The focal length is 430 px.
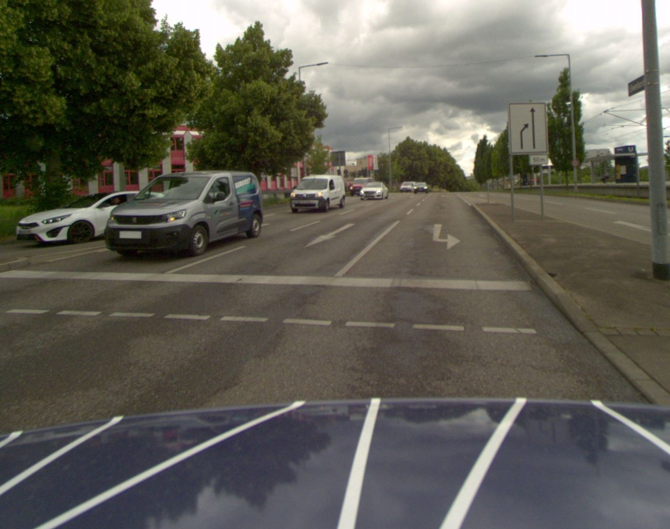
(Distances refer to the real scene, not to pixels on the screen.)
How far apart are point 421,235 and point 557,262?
525 centimetres

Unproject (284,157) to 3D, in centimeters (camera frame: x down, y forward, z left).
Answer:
(-745, 2943, 346)

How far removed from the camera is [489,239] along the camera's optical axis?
10871mm

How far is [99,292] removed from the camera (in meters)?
7.16

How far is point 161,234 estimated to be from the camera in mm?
8462

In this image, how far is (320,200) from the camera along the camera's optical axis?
19750mm

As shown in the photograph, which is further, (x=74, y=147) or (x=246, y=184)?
(x=74, y=147)

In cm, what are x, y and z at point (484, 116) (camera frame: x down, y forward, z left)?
(-451, 1229, -459)

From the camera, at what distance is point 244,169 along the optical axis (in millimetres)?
27315

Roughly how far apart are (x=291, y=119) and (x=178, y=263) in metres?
20.1

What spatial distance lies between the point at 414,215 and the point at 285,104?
14598 millimetres

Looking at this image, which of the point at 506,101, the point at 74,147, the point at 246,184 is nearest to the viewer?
the point at 246,184

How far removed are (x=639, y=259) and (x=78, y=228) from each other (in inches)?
525

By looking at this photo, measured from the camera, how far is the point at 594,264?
22.5 ft

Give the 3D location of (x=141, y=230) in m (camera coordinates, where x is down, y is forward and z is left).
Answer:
(-0.71, 8.55, 3.63)

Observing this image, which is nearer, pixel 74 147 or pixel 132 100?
pixel 132 100

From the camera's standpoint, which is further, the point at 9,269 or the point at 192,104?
the point at 192,104

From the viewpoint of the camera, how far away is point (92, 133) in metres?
16.0

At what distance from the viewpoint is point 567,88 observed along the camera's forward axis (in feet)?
106

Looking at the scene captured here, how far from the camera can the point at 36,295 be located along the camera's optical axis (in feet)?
23.5

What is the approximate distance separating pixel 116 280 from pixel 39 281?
1.31m

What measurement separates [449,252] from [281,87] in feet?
70.2

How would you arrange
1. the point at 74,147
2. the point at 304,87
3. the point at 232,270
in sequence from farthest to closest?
the point at 304,87 > the point at 74,147 > the point at 232,270
